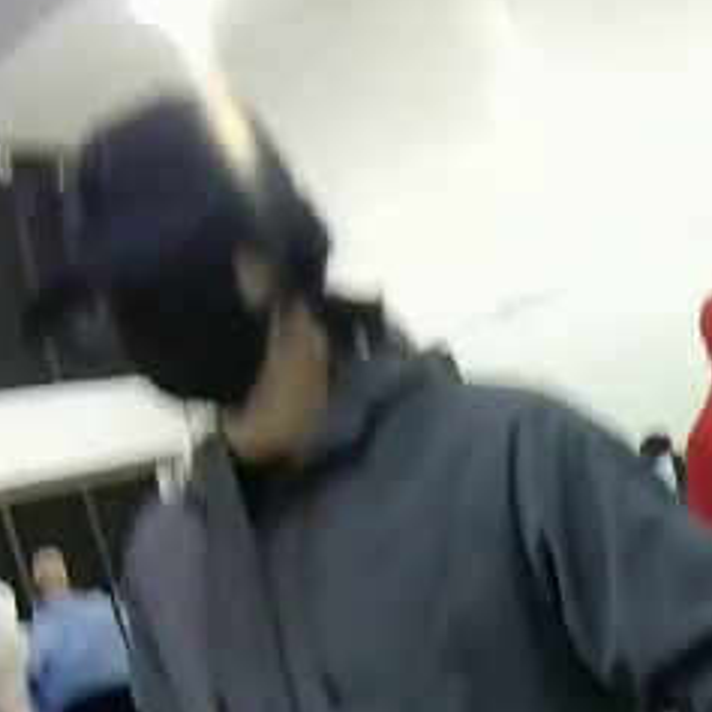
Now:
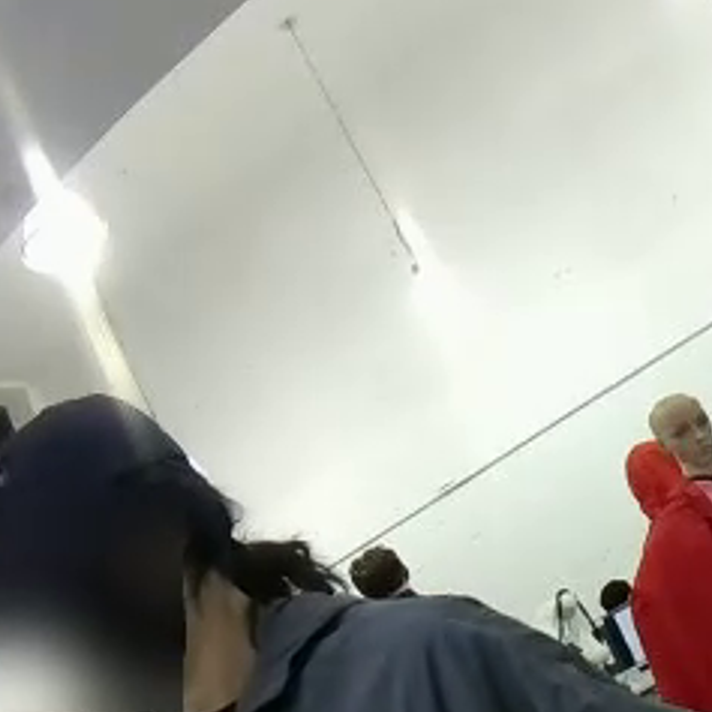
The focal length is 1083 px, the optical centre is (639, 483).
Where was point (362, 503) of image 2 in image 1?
[425, 304]
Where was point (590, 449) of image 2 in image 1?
[659, 294]
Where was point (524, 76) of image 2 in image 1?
out of view
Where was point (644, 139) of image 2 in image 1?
out of view
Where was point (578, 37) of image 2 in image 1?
out of view
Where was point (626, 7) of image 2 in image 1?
out of view
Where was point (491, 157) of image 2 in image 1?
out of view
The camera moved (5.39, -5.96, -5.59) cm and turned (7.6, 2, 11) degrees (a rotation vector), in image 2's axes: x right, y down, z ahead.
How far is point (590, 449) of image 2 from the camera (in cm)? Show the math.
In image 1: (659, 294)
Lens distortion: small
Without the rotation = (659, 294) rotated by (-7.6, -2, -11) degrees = (599, 442)
Disparity in x = 599 - 590 = 9 px, too small to triangulate
Depth by eye ≈ 672.5 cm
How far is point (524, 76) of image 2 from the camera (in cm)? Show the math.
In image 1: out of view, so can't triangulate
Depth by eye ≈ 635.9 cm
